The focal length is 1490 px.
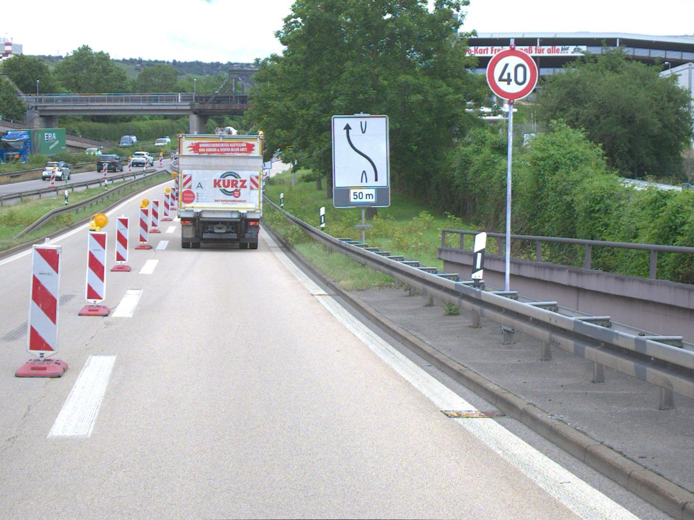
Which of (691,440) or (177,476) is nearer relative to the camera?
(177,476)

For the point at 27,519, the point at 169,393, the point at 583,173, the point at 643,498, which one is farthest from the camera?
the point at 583,173

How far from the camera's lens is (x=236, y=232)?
44.8 meters

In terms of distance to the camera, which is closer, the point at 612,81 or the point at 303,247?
the point at 303,247

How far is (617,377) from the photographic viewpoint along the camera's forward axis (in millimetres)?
13309

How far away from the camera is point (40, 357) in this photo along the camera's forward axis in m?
16.5

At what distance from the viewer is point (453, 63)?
60.4 meters

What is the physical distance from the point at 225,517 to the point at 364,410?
475 centimetres

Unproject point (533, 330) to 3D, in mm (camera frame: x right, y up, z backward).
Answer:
(1834, -687, -14644)

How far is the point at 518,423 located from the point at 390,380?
10.3 feet

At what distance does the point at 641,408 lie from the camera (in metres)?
11.6

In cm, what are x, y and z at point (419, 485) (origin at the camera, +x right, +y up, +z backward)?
(44, -136, -902)

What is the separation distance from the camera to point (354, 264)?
3440 centimetres

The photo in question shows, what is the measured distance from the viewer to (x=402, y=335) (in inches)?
790

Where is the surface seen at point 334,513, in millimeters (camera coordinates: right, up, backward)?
(-71, -1386, -8190)

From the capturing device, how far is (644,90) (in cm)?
6701

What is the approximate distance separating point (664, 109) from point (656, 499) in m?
61.2

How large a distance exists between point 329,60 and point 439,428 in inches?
2032

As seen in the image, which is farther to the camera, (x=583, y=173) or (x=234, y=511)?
(x=583, y=173)

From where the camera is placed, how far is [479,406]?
13.0 meters

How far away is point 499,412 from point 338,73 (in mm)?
49226

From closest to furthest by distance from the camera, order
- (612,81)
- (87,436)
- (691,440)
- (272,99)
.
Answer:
(691,440)
(87,436)
(612,81)
(272,99)

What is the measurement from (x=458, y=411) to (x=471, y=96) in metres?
45.3
